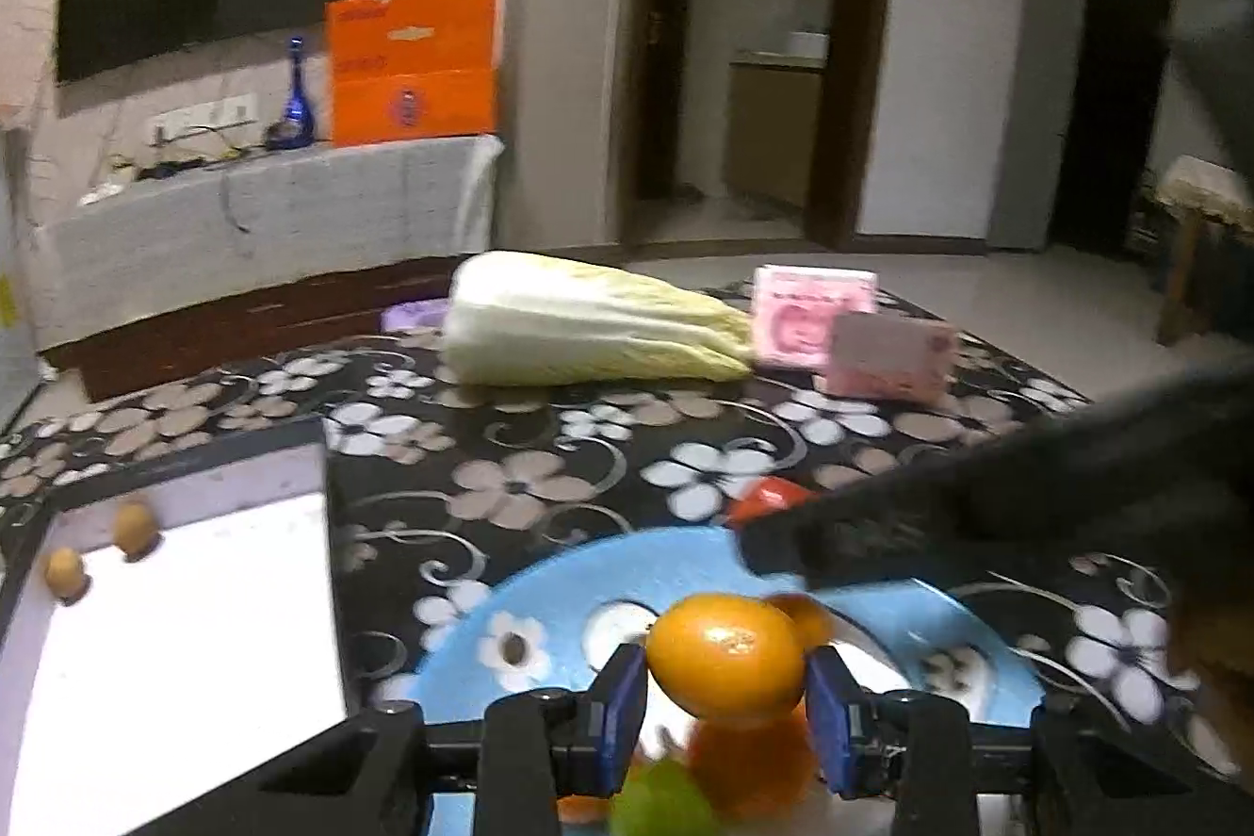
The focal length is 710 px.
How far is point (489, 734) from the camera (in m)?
0.088
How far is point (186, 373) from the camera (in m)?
1.378
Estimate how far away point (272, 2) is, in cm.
124.2
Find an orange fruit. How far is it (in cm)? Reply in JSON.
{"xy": [726, 657], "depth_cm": 13.8}
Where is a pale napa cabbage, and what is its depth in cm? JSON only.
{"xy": [528, 321], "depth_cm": 40.1}
